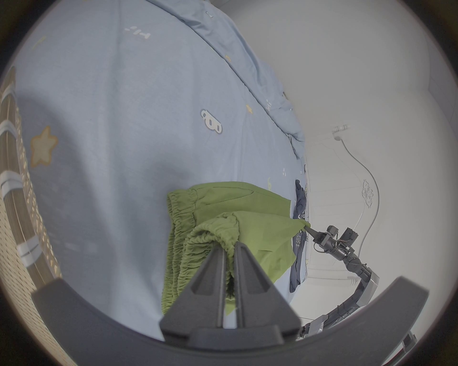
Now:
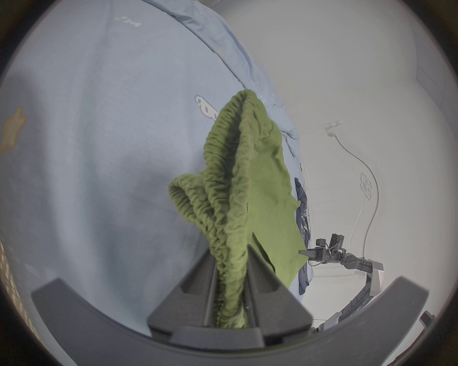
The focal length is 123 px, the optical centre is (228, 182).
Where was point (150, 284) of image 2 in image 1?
[160, 262]
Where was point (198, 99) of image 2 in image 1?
[203, 113]
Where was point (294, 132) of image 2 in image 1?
[300, 134]
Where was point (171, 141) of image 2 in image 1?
[180, 155]
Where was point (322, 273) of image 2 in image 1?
[316, 274]
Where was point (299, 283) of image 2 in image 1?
[290, 281]
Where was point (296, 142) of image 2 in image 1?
[301, 144]
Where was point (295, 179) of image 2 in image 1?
[296, 181]
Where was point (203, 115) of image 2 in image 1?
[207, 128]
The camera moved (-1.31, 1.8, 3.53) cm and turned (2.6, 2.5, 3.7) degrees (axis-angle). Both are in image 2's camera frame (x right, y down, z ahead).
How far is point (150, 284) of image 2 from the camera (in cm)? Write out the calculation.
Same point in image 1: (160, 262)
Lens distortion: too large to triangulate
Depth by eye ≈ 6.9 cm
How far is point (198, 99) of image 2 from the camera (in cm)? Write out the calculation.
Same point in image 1: (203, 113)
Lens distortion: too large to triangulate
Depth by eye ≈ 16.0 cm
